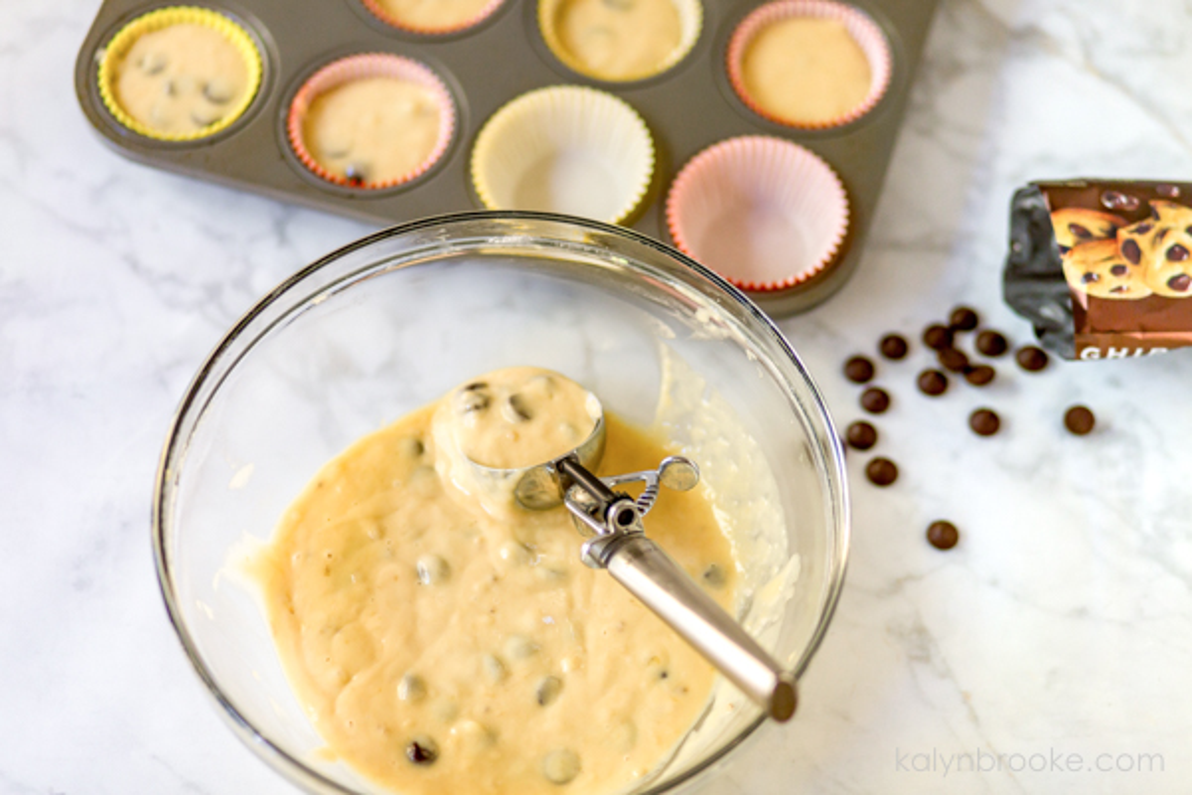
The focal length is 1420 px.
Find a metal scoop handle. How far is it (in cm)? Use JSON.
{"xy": [672, 591], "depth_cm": 42.5}
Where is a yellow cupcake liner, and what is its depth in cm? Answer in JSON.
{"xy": [565, 156], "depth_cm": 62.4}
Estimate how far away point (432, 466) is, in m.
0.518
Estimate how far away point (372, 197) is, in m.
0.588
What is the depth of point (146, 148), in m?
0.595
